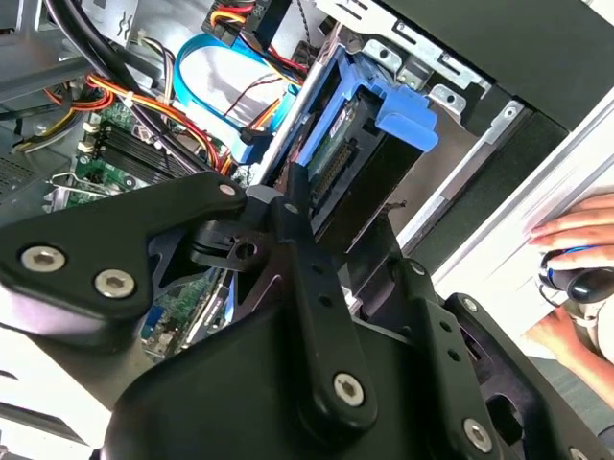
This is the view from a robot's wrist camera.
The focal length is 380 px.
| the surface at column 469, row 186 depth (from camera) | 17.2cm |
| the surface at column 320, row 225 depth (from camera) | 14.0cm |
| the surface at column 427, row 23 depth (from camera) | 13.9cm |
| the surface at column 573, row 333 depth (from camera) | 66.2cm |
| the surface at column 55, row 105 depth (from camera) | 31.2cm |
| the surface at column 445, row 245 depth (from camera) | 18.8cm |
